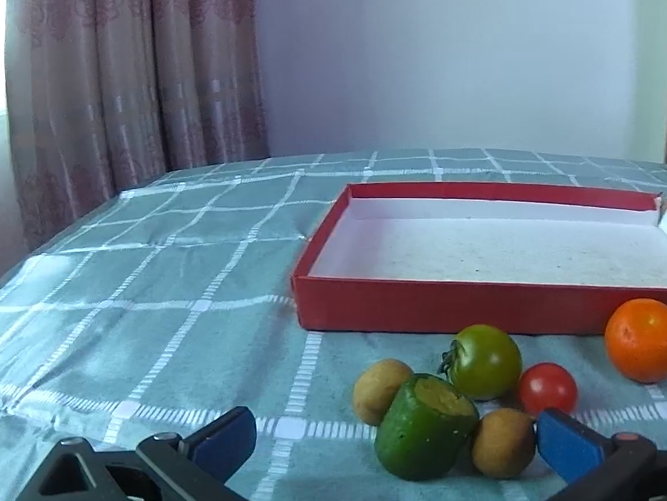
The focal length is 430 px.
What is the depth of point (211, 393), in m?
0.196
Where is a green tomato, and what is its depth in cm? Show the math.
Location: (481, 364)
Endpoints: (452, 341), (516, 385)
Size in the image = √((516 − 452)² + (385 − 341)²) = 78 px
Physical size ≈ 3.5 cm
Distance = focal length × physical size ÷ size in the image = 430 × 3.5 ÷ 78 = 19.3 cm
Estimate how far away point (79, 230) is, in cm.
43.8
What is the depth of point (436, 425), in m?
0.142
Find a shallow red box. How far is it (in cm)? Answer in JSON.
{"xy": [443, 257], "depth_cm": 31.2}
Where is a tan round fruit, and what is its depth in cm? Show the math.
Location: (375, 387)
Endpoints: (359, 416), (395, 359)
Size in the image = √((395 − 359)² + (416 − 359)²) = 67 px
Physical size ≈ 2.9 cm
Distance = focal length × physical size ÷ size in the image = 430 × 2.9 ÷ 67 = 18.6 cm
